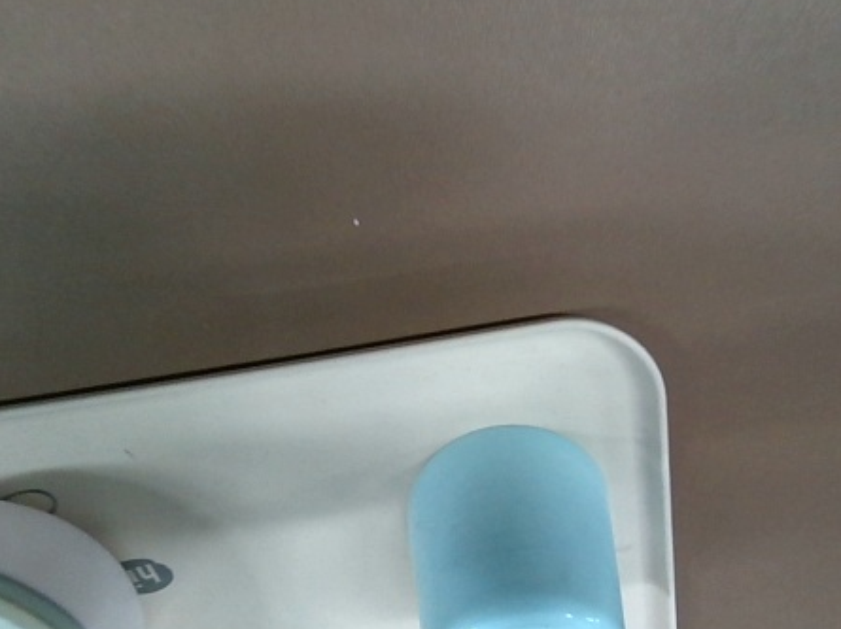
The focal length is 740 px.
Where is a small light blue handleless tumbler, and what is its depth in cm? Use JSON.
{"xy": [513, 543], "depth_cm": 21.5}
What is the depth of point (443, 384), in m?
0.26
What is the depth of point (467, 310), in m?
0.25
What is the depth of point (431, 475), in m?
0.26
